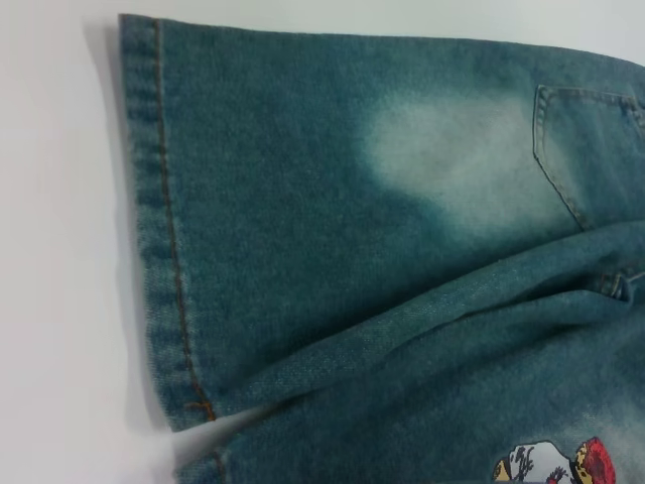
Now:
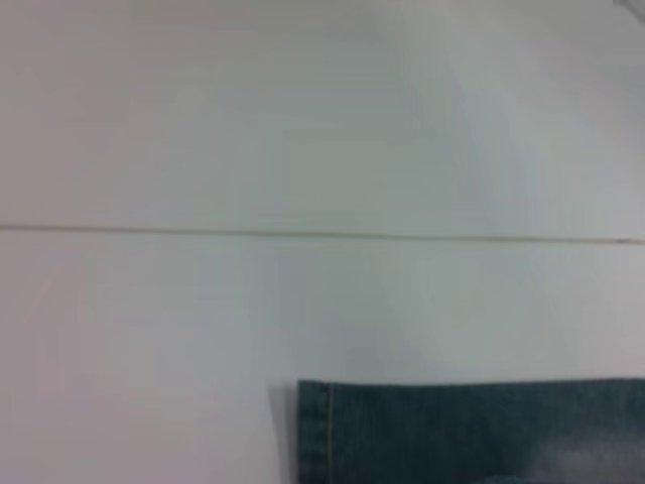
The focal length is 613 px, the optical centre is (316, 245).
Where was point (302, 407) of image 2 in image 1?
[126, 43]
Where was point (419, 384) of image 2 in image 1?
[265, 32]
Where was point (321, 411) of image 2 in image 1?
[150, 49]
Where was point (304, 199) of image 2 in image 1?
out of view
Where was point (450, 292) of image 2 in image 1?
out of view
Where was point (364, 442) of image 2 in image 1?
[200, 82]
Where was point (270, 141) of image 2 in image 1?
out of view
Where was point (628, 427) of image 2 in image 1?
[473, 84]
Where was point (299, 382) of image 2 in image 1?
[121, 16]
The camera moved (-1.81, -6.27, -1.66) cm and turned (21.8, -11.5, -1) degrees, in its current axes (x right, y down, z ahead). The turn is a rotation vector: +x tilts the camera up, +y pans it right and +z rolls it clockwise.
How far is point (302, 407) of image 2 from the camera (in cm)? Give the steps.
Same point in image 1: (126, 43)
Lens distortion: small
Corrected for the turn = (126, 43) rotated by (-21.8, 11.5, 1) degrees = (263, 285)
Shift in y = 285 − 407 = -122 px
Pixels from centre = 285 − 245 = 40 px
Depth = (focal length × move down − pixels from centre × move ahead) ÷ shift = (613 × (-6.27) − 40 × (-1.66)) ÷ (-122) = (-3843.51 − (-66.4)) ÷ (-122) = -3777.11 ÷ (-122) = 31.0 cm
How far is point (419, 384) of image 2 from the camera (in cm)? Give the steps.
Same point in image 1: (265, 32)
Lens distortion: small
Corrected for the turn = (265, 32) rotated by (-21.8, 11.5, 1) degrees = (391, 274)
Shift in y = 274 − 384 = -110 px
Pixels from centre = 274 − 245 = 29 px
Depth = (focal length × move down − pixels from centre × move ahead) ÷ shift = (613 × (-6.27) − 29 × (-1.66)) ÷ (-110) = (-3843.51 − (-48.14)) ÷ (-110) = -3795.37 ÷ (-110) = 34.5 cm
